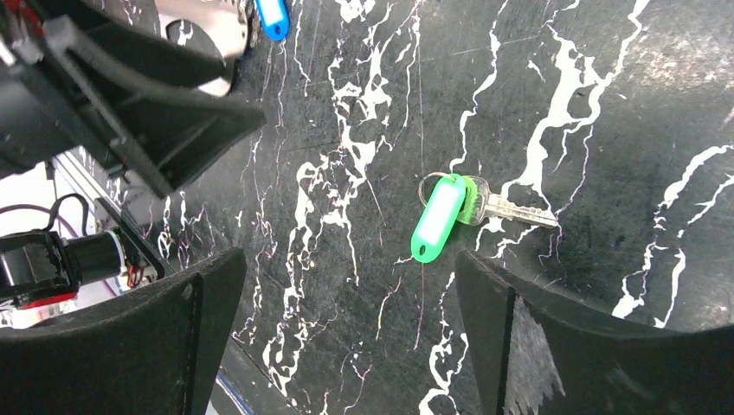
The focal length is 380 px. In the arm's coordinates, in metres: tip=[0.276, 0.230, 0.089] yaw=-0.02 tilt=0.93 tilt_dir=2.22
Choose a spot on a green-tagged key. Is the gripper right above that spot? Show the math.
Green-tagged key: at (444, 203)
Where the gripper would land: (423, 227)
Gap right in the image ≈ 0.010 m
Gap up in the image ≈ 0.013 m
Image right, in the arm's axes = (cos(yaw), sin(yaw)) = (cos(-0.02), sin(-0.02)) = (1.000, -0.020)
Image up, in the arm's axes = (-sin(yaw), cos(yaw)) = (0.020, 1.000)
Move = gap right · image right + gap up · image up = 0.010 · (1.000, -0.020) + 0.013 · (0.020, 1.000) = (0.010, 0.013) m
Target = tip + move = (0.276, 0.230) + (0.010, 0.013) = (0.286, 0.243) m
Distance to move = √(0.010² + 0.013²) = 0.016 m
Lined up (within 0.02 m)? 0.016 < 0.02, so yes
